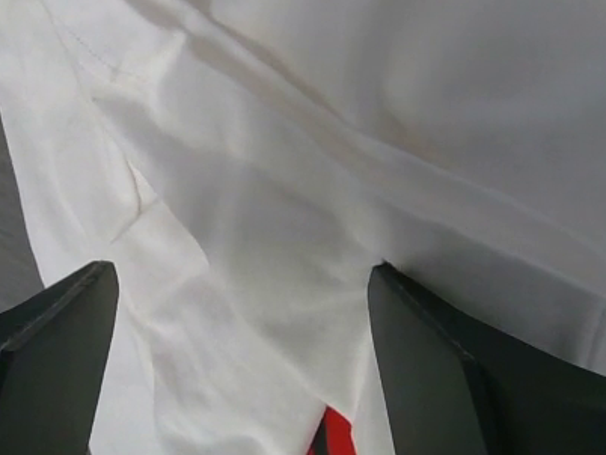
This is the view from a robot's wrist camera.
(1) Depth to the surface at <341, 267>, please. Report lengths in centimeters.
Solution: 15.0
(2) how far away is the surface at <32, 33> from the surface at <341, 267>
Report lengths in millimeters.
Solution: 134
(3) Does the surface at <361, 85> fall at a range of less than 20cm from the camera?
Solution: Yes.
